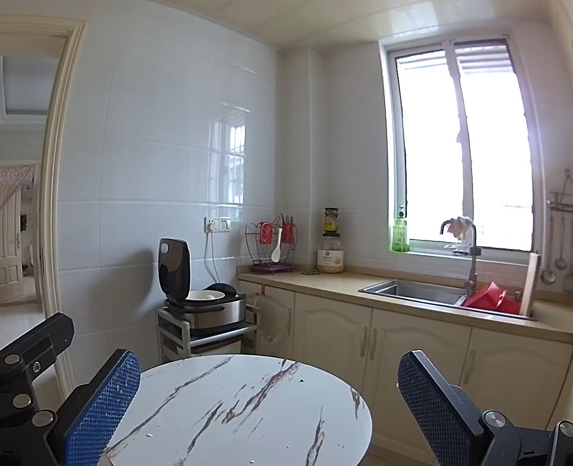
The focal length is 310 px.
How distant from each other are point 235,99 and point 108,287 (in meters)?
1.314

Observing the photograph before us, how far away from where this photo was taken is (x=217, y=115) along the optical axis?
1.695 m

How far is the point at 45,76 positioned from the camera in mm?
2128

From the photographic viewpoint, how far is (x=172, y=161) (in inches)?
58.45

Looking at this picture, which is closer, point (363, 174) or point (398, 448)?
point (398, 448)

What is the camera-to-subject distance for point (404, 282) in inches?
63.99

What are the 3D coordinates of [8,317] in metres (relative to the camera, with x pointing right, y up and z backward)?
(-2.918, -0.799, -2.153)

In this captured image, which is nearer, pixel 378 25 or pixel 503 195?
pixel 503 195

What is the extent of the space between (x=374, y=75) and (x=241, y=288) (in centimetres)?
164.0

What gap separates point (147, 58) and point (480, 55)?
197.3 centimetres

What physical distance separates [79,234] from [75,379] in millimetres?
689

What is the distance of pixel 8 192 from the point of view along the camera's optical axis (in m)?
2.552

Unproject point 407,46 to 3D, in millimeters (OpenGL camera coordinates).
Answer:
(850, 1316, -1747)

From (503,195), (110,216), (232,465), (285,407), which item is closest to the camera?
(232,465)

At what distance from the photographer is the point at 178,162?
59.61 inches

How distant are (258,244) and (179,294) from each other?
679mm

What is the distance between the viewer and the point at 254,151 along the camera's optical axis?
6.261ft

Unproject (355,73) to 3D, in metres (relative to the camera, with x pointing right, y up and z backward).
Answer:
(0.489, 1.123, -1.917)

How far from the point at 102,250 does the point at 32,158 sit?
278.1 cm

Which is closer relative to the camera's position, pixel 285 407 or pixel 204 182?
pixel 285 407

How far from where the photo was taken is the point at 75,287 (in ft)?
3.649

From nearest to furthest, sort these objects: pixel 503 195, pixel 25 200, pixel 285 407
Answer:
pixel 285 407 → pixel 503 195 → pixel 25 200

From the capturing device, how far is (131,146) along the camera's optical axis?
1.316m
